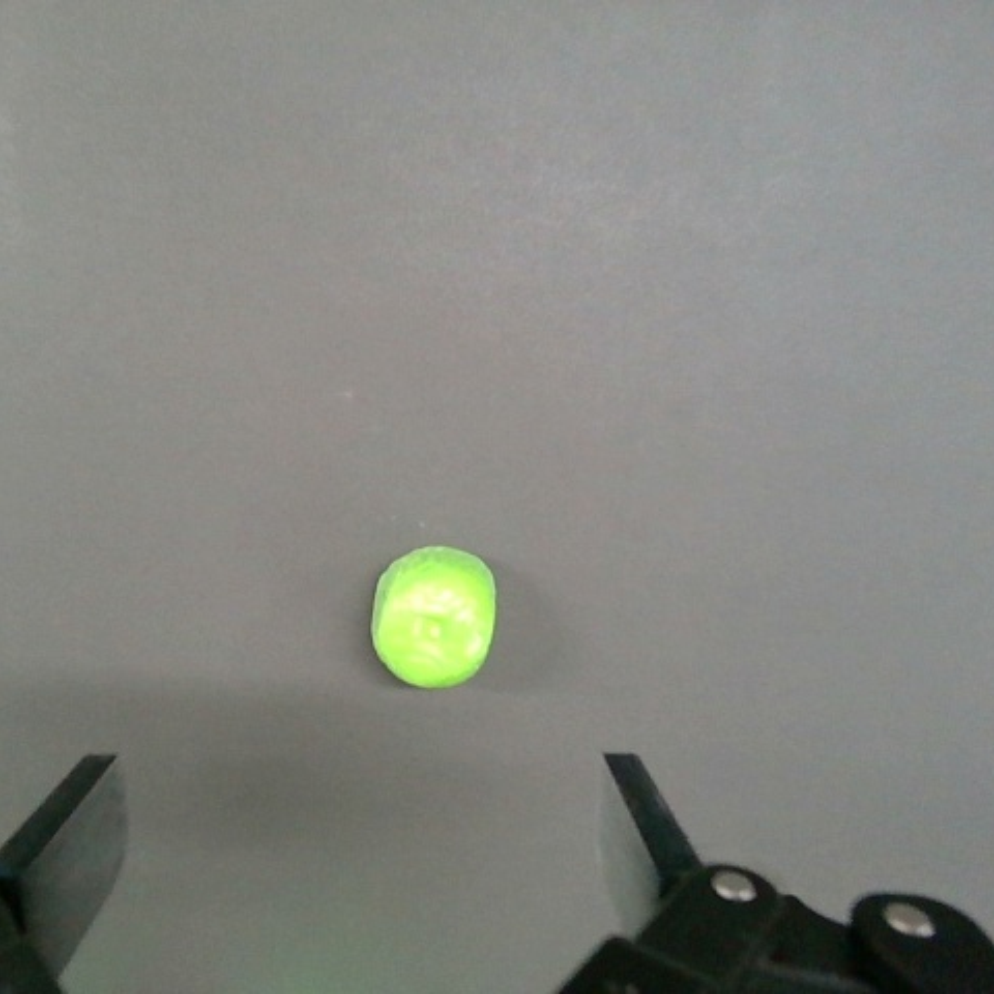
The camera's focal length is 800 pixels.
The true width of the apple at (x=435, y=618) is 6.4 cm.
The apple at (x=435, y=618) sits 39.9 cm from the camera.
